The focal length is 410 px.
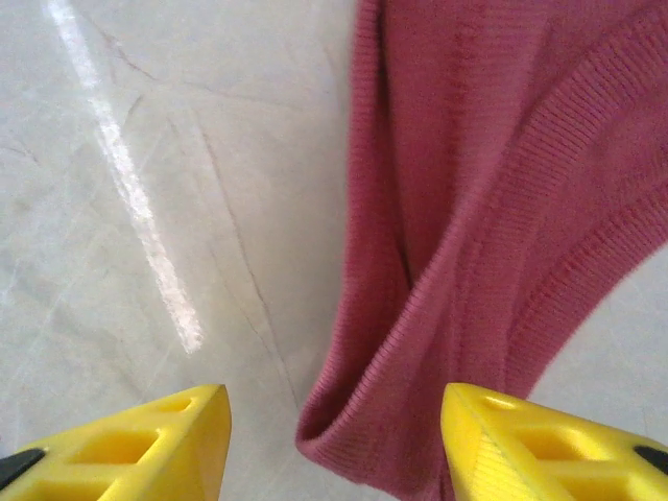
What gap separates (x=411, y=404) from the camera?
119mm

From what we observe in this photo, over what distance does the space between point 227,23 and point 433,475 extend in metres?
0.144

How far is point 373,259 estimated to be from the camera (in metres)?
0.116

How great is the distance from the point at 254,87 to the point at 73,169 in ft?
0.176

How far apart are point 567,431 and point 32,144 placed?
139 millimetres

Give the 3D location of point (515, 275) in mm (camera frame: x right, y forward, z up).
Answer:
(54, 120, -7)

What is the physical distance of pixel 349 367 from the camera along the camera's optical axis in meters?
0.119

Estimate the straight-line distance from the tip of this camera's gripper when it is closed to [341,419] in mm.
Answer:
22

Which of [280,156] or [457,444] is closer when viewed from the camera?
[457,444]

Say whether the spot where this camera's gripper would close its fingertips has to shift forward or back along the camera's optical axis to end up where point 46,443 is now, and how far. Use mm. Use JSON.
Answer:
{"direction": "back", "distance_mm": 26}

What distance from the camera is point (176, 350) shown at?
0.123 m

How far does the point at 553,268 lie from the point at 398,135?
0.062m

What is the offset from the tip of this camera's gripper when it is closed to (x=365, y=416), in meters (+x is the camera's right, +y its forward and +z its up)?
(0.009, 0.020, -0.010)

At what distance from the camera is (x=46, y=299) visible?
11.8 centimetres

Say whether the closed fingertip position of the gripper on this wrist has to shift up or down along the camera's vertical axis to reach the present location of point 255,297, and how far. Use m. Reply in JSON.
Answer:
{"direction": "up", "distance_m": 0.022}

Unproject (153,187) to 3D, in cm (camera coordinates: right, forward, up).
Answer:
(-4.8, 11.2, 1.8)

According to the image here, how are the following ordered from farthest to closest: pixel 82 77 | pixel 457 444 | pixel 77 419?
pixel 77 419 > pixel 82 77 > pixel 457 444

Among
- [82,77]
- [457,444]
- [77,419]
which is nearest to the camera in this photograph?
[457,444]

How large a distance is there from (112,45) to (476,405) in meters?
0.120

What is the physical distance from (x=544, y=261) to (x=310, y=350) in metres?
0.074

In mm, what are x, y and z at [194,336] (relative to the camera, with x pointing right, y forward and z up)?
(-40, 122, -25)

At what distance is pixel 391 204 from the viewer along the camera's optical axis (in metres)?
0.114

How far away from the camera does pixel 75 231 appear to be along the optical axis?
11.4cm

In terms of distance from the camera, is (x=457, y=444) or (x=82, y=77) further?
(x=82, y=77)

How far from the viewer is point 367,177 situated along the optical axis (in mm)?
111

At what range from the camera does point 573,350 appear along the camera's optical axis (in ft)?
0.424

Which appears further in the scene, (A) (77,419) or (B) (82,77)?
(A) (77,419)
